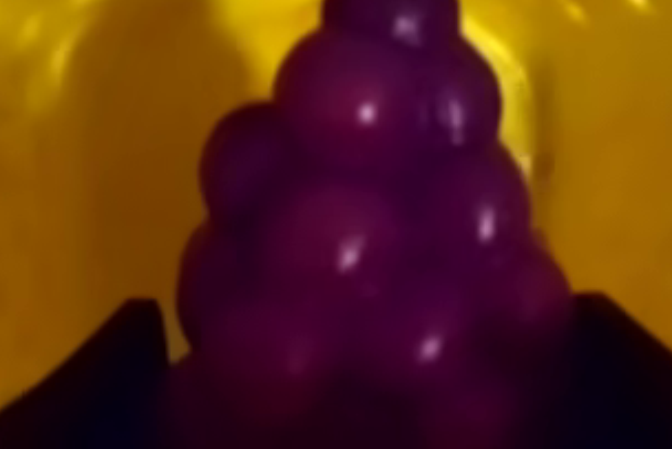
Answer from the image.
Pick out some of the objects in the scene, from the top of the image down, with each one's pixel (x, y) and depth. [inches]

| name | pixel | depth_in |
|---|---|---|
| red fruit | [463, 94] | 4.6 |
| red fruit | [352, 105] | 4.4 |
| red fruit | [248, 155] | 4.6 |
| red fruit | [476, 206] | 4.5 |
| red fruit | [328, 239] | 4.3 |
| red fruit | [215, 277] | 4.5 |

